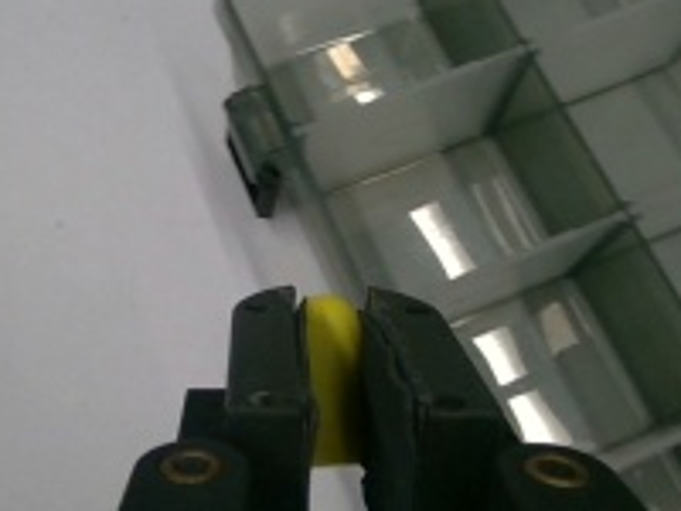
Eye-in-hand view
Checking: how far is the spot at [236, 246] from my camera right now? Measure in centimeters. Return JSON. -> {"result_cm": 21.1}
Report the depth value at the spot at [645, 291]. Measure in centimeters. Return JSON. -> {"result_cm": 18.1}
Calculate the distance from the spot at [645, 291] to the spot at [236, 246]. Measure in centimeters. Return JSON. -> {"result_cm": 10.5}
